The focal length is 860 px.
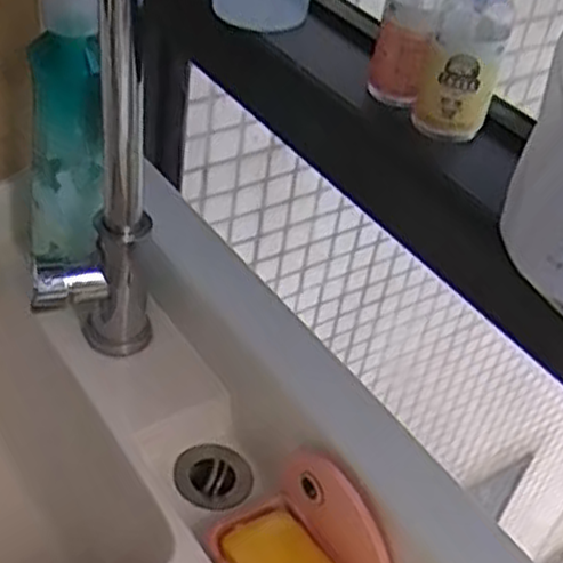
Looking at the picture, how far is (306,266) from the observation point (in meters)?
1.373

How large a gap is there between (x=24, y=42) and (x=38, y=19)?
0.024 meters

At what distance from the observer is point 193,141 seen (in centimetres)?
105.5

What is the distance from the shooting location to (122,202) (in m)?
0.619

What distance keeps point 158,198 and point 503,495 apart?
2273 mm

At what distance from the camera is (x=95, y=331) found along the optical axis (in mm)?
691

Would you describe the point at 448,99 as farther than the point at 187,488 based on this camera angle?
No

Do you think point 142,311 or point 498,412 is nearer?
point 142,311

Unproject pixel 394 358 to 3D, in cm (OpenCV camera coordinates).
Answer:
(22.2, 15.1, 173.7)

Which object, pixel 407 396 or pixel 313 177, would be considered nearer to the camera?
pixel 313 177

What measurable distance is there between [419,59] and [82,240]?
28.7 cm

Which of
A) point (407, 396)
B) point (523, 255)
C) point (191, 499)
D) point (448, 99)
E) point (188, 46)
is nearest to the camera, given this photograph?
point (523, 255)

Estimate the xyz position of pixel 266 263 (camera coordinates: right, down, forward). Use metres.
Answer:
(-0.023, -0.028, 1.303)

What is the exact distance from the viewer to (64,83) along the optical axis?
62.9cm

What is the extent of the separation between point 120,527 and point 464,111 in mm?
508

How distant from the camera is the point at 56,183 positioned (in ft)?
2.144

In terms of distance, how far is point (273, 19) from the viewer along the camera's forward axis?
641 mm

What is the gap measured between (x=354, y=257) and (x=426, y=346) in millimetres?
419

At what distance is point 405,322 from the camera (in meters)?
1.670

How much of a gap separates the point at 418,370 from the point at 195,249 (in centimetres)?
122.2

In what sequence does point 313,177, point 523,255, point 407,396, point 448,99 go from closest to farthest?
point 523,255 → point 448,99 → point 313,177 → point 407,396

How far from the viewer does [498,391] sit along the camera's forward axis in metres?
2.214

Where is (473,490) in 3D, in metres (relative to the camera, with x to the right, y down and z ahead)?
(0.556, 0.608, 2.586)
